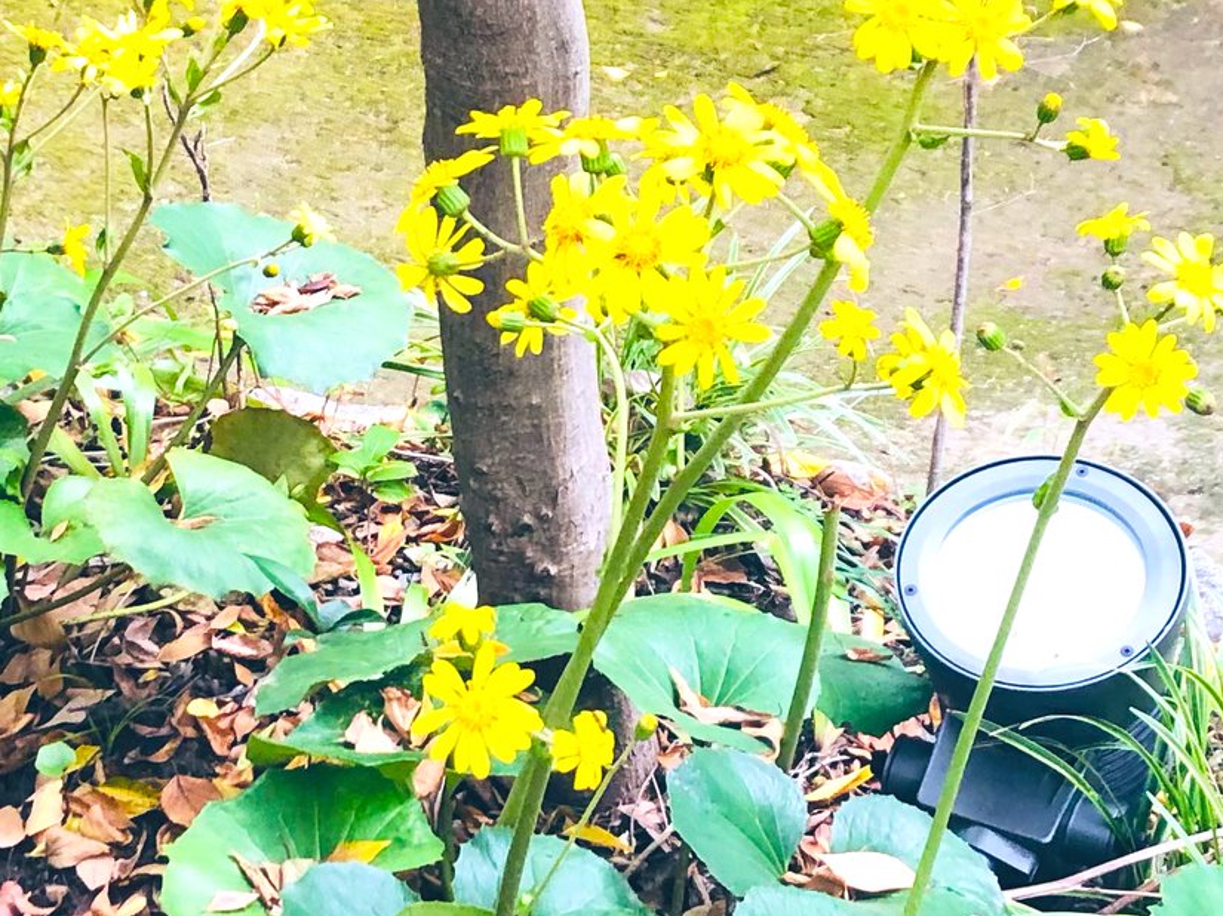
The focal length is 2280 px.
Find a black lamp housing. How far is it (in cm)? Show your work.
Location: (1041, 658)
Edge pixels: (1031, 882), (1048, 455)
Apparent size = sqrt((1048 - 1031)^2 + (882 - 455)^2) = 427 px
Real size ≈ 23.9 cm
Distance = focal length * real size / apparent size = 2280 * 23.9 / 427 = 127.6 cm
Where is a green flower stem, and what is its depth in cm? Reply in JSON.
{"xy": [991, 666], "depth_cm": 102.3}
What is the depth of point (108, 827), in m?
1.322
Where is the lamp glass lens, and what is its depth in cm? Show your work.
Location: (1054, 595)
Edge pixels: (921, 577), (1142, 598)
Apparent size = sqrt((1142 - 921)^2 + (598 - 577)^2) = 222 px
Real size ≈ 12.3 cm
Distance = focal length * real size / apparent size = 2280 * 12.3 / 222 = 126.3 cm
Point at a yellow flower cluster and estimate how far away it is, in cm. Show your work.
Location: (633, 226)
Edge pixels: (406, 240), (864, 212)
Apparent size = sqrt((864 - 406)^2 + (240 - 212)^2) = 459 px
Real size ≈ 17.0 cm
Distance = focal length * real size / apparent size = 2280 * 17.0 / 459 = 84.4 cm
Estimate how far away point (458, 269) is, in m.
0.895
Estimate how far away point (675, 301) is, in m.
0.826
